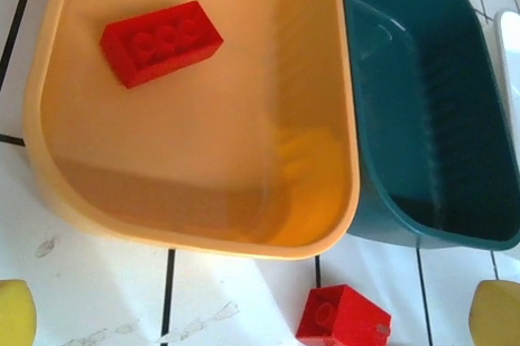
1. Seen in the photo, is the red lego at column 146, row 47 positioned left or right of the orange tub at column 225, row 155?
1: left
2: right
1
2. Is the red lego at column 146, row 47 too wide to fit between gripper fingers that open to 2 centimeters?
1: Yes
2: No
1
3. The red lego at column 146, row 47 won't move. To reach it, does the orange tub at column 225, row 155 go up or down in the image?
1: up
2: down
1
